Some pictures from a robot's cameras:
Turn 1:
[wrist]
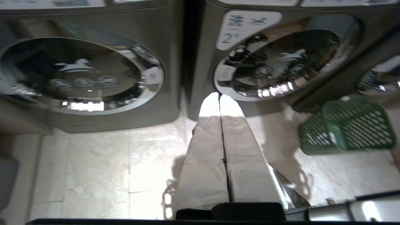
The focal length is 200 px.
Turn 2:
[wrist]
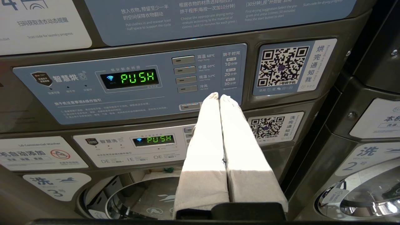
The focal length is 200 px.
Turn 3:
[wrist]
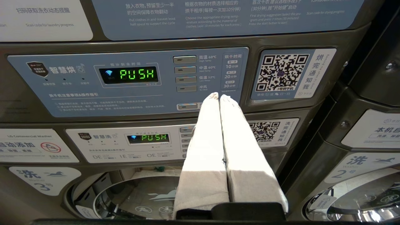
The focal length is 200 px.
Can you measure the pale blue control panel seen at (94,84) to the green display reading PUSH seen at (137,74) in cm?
6.0 centimetres
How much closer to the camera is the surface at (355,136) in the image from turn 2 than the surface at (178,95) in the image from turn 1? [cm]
54.2 centimetres
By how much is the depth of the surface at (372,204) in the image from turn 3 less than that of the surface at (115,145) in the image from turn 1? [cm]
45.6 centimetres
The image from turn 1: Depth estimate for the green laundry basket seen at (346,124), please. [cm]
122.4 centimetres
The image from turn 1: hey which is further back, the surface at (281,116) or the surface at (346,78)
the surface at (281,116)
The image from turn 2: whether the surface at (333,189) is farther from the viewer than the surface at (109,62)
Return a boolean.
true
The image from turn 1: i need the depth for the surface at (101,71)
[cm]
66.4 centimetres
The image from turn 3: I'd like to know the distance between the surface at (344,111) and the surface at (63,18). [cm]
46.4 centimetres
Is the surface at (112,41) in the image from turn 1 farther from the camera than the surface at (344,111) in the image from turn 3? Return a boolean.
true
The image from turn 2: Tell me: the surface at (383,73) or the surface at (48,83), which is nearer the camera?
the surface at (48,83)
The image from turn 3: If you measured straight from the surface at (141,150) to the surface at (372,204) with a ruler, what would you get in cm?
80.9 centimetres
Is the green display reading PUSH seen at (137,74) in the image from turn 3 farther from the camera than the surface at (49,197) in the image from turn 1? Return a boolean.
false
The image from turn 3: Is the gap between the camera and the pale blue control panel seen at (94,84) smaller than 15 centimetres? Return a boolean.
false
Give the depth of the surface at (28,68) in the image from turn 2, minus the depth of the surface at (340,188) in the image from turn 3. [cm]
-34.8 centimetres
